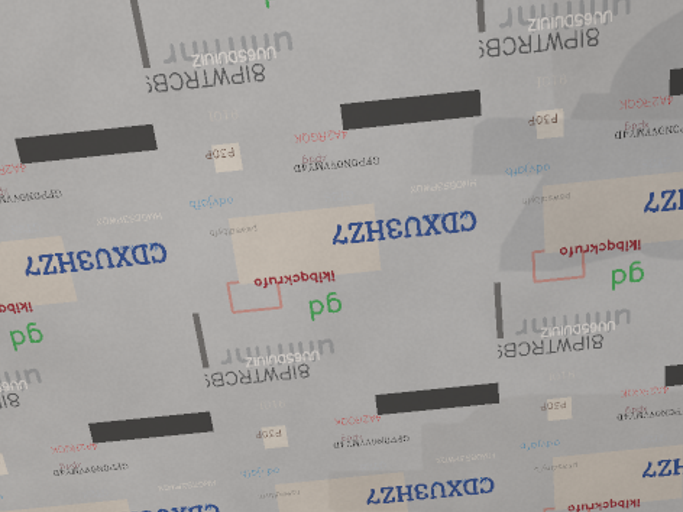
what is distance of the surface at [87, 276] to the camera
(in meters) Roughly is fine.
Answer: 0.20 meters
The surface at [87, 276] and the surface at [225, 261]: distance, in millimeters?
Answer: 32 millimeters
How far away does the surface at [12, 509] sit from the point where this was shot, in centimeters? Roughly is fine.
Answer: 22 centimeters
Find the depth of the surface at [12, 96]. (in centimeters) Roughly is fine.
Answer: 18 centimeters
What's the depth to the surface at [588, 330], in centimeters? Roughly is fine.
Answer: 20 centimeters
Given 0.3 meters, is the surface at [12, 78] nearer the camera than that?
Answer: yes
